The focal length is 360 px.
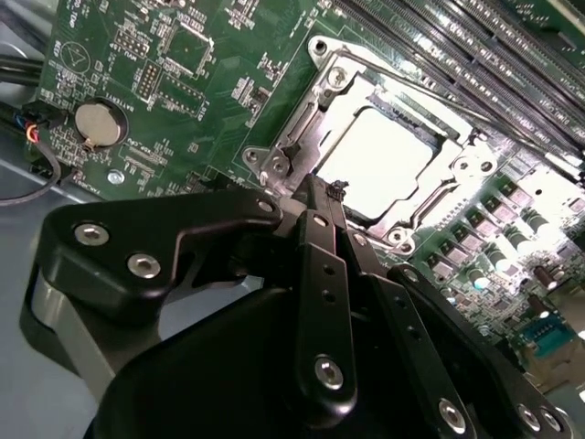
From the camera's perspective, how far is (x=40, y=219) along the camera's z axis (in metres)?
0.160

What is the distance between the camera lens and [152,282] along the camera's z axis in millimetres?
68

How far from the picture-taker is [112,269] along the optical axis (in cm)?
6.6

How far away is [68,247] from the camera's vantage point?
0.066 m

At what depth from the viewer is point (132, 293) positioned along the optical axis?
2.56 inches

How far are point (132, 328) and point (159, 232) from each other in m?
0.021

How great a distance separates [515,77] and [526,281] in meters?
0.116

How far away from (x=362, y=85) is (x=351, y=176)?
0.039m

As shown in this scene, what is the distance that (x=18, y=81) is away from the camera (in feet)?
0.548

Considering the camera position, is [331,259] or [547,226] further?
[547,226]

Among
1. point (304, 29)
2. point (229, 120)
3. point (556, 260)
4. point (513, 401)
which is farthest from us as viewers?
point (556, 260)

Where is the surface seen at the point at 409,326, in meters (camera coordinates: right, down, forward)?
(0.028, 0.026, 0.085)

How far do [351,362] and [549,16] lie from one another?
127 mm

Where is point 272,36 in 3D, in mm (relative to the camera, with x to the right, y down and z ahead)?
(-7, -73, 144)

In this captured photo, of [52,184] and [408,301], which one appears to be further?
[52,184]

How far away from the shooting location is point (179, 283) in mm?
90

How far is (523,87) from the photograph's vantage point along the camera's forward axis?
0.485ft
